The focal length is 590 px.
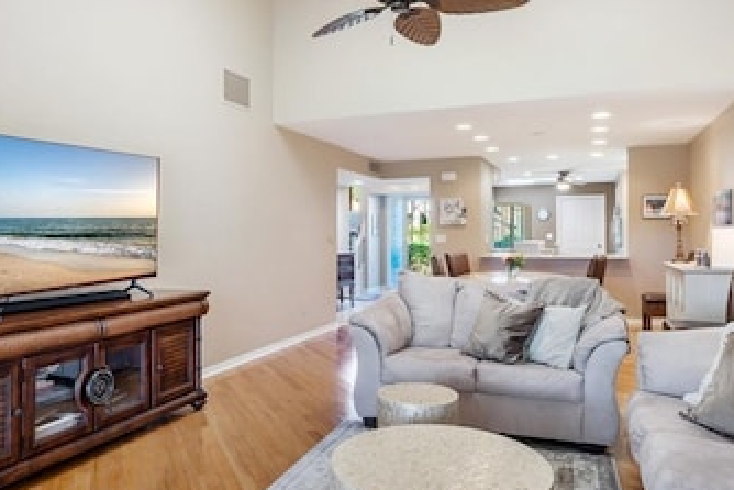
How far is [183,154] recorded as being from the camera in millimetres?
4550

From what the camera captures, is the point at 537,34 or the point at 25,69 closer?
the point at 25,69

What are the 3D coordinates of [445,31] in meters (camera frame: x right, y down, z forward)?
(0.63, -1.77, 4.79)

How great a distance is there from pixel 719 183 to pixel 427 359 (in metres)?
3.65

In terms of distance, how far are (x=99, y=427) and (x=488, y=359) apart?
2248mm

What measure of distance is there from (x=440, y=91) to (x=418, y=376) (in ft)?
8.09

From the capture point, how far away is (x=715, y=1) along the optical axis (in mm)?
4150

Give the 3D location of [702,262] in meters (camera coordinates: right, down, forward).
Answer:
(2.59, 0.12, 4.69)

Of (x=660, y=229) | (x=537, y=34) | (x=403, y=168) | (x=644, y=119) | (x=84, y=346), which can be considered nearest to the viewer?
(x=84, y=346)

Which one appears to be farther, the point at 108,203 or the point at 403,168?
the point at 403,168

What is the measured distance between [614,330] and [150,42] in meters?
3.68

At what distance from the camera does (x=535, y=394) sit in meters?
3.36

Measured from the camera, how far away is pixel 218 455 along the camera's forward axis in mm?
3256

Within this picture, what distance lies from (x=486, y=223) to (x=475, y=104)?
394 cm

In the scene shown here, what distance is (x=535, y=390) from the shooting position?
335cm

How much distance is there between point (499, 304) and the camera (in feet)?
12.2

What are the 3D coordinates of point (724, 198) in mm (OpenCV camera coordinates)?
(3015, -407, 5115)

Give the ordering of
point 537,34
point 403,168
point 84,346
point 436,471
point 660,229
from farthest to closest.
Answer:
point 403,168 → point 660,229 → point 537,34 → point 84,346 → point 436,471

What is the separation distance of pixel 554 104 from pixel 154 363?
3620 millimetres

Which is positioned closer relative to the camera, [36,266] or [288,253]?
[36,266]

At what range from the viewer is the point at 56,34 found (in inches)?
141

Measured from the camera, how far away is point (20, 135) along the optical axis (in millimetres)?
3403

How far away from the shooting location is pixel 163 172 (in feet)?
14.3
